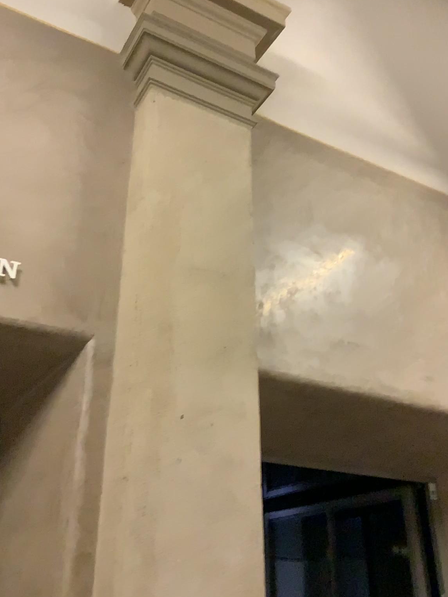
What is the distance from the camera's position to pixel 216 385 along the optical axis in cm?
237

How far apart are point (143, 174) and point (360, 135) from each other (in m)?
1.81

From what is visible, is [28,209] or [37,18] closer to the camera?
[28,209]

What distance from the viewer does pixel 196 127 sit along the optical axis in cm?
284

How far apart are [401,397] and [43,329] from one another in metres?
1.77

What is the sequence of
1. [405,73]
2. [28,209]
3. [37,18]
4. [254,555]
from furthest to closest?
[405,73] → [37,18] → [28,209] → [254,555]

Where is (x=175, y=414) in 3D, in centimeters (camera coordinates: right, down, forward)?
(-17, 41, 223)

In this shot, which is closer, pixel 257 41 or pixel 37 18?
pixel 37 18

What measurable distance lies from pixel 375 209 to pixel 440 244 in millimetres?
530

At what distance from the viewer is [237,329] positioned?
2.52 m

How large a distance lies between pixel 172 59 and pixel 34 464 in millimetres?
1875

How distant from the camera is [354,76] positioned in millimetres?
4118

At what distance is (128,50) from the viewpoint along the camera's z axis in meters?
2.87

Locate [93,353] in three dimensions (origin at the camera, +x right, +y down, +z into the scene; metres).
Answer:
(-0.49, 0.20, 2.37)

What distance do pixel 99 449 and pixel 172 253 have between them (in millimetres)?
798

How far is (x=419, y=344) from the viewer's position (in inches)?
132

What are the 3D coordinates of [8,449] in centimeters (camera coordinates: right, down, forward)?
(-84, 59, 248)

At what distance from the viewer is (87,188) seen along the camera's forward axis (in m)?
2.63

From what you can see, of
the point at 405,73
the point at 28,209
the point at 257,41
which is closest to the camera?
the point at 28,209

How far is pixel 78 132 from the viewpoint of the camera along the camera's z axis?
271 cm

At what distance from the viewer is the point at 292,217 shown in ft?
10.6

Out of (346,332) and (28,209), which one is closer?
(28,209)

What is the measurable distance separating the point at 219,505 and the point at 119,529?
0.35 metres
